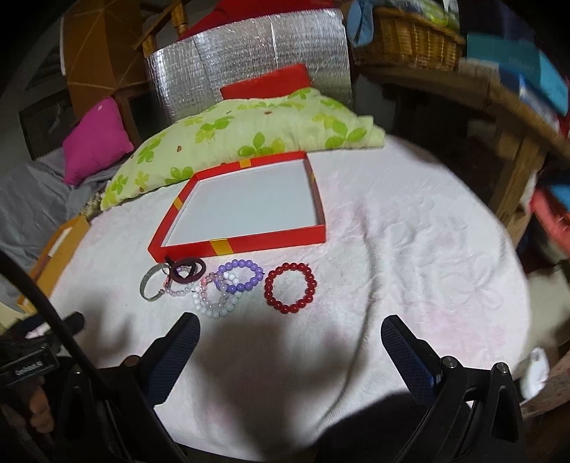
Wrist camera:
Operator: Who's farther from the camera here, point (184, 300) or point (133, 116)? Format: JSON
Robot: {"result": "point (133, 116)"}
Operator: At what distance from the camera does point (454, 337) appear? (in inches) Round it. Format: JSON
Robot: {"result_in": 7}
Operator: What is the depth value of point (436, 246)? (in inches) Round it. Format: JSON
Robot: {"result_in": 10}
Operator: how far away is point (173, 359) from the camera in this shot
(in inches) Round it. Format: JSON
Robot: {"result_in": 3}
Operator: Which lies at a shorter distance from the camera: point (350, 204) or point (354, 147)? Format: JSON
Robot: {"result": "point (350, 204)"}
Operator: How far does point (173, 359) sit from point (454, 337)? (in inches) Round it. Format: JSON
Robot: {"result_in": 10}
